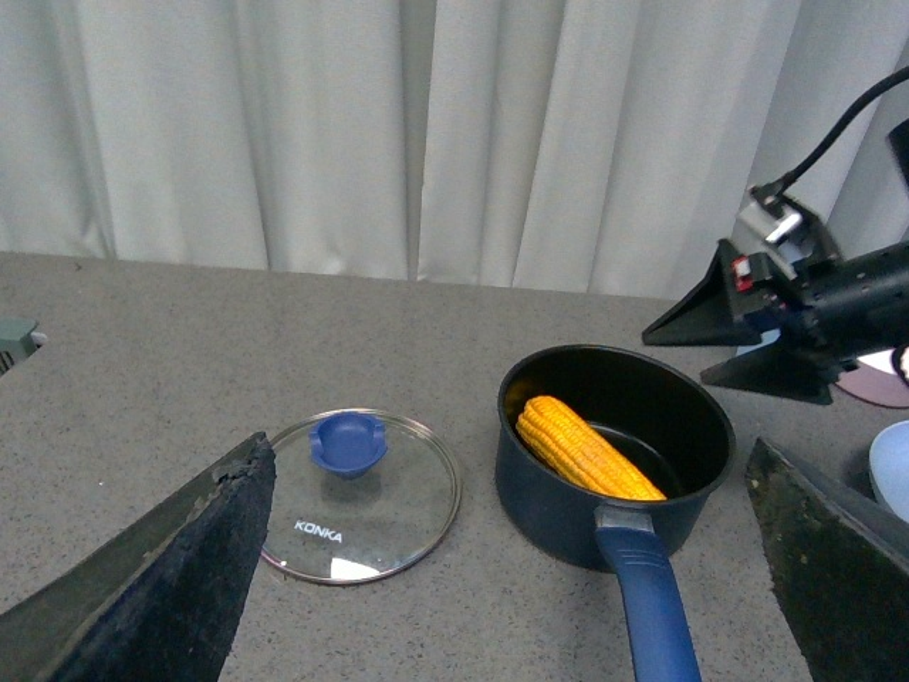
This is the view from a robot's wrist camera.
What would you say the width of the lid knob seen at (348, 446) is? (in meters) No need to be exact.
0.05
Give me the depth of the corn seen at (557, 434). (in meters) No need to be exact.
0.43
